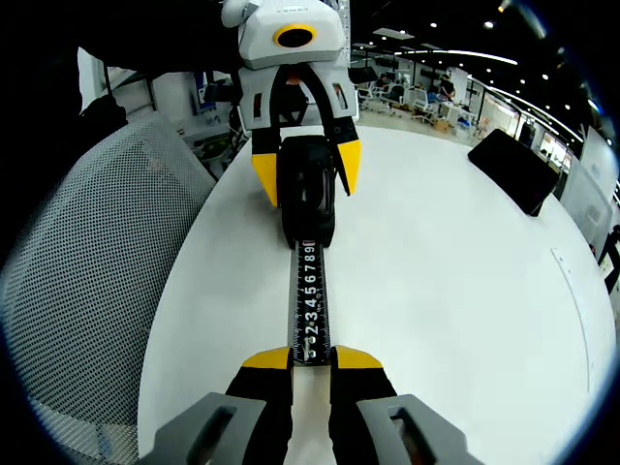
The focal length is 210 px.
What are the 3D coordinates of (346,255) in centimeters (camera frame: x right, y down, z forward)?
(3.1, 0.9, 18.3)

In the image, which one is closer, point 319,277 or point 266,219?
point 319,277

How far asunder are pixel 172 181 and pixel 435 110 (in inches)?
188.36

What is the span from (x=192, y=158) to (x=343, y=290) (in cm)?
28.9

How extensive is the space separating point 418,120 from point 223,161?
3.97m

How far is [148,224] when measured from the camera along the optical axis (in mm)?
181

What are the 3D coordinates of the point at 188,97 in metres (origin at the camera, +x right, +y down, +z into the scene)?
(-1.443, -1.733, 1.591)

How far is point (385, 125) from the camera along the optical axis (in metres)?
2.75

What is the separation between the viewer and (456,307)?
0.459 ft

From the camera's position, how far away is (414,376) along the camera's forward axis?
10.9 cm

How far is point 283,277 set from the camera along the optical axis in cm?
16.9

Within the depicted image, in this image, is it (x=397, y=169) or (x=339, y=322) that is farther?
(x=397, y=169)

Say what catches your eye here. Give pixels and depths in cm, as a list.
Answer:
- blade [310, 302]: 13.9 cm
- case [308, 194]: 15.7 cm

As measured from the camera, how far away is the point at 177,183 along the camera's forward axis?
22.9 centimetres

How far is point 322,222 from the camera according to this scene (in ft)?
0.56

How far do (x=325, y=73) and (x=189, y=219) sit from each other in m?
0.24

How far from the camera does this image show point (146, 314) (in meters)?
0.15

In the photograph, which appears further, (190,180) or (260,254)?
(190,180)
